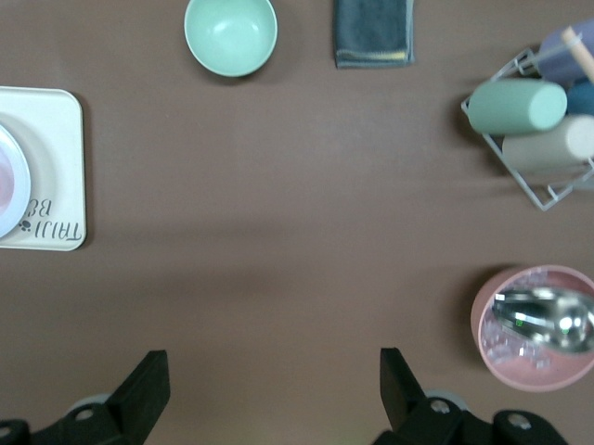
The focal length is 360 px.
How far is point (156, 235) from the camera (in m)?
0.61
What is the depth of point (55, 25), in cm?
56.7
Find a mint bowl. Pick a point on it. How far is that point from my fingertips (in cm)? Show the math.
Where the fingertips would meet: at (275, 354), depth ≈ 16.4 cm
Mint bowl: at (230, 34), depth ≈ 55.8 cm
Ahead = object depth - fingertip depth = 55.8 - 16.4 = 39.4 cm
Right of the fingertips ≈ -9.6 cm
Down from the fingertips ≈ -35.6 cm
Distance = √(ahead² + right² + down²) = √(39.4² + (-9.6)² + (-35.6)²) = 54.0 cm
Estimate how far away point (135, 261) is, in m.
0.62
